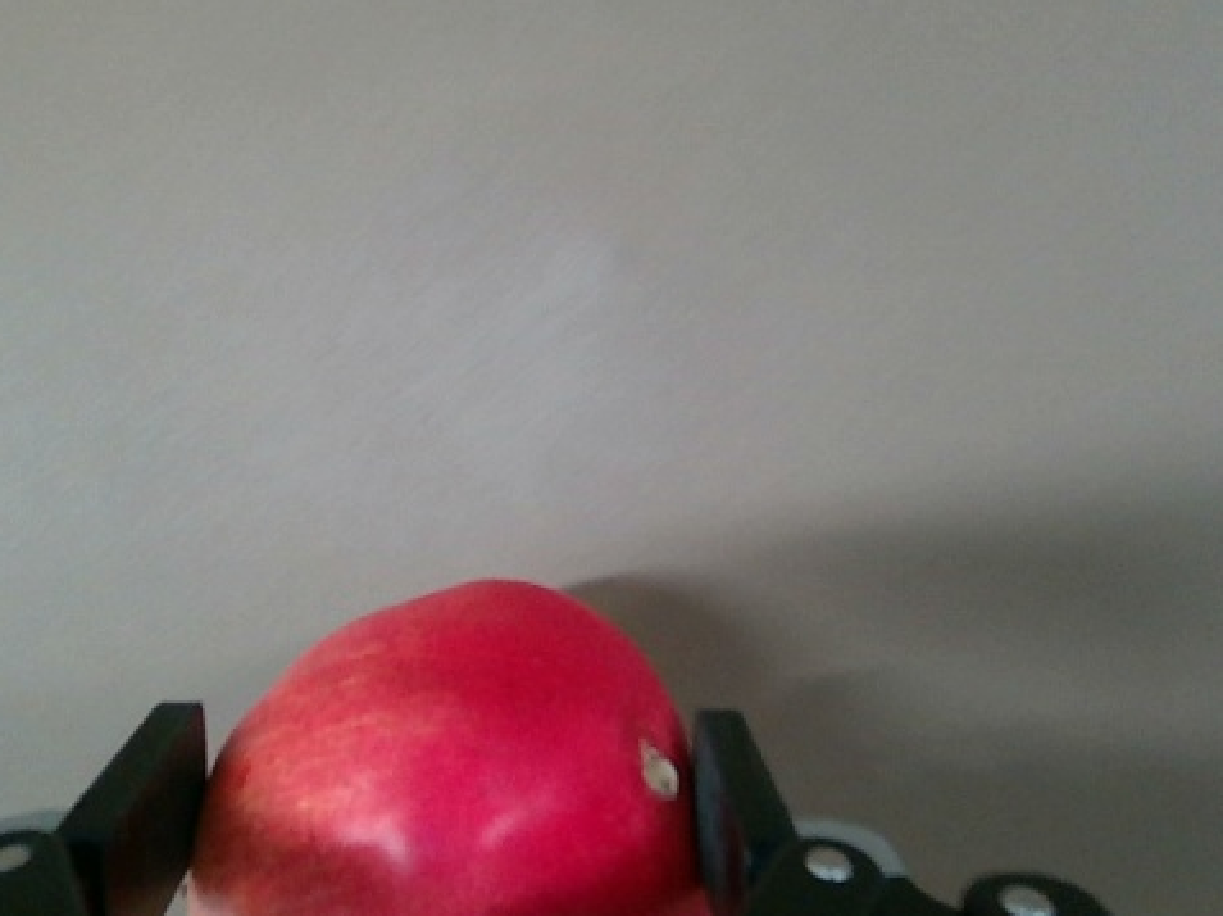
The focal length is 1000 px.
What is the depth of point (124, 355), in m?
0.23
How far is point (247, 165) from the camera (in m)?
0.23
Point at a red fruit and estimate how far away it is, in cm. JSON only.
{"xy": [449, 809], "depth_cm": 12.1}
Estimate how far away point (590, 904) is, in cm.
12.2
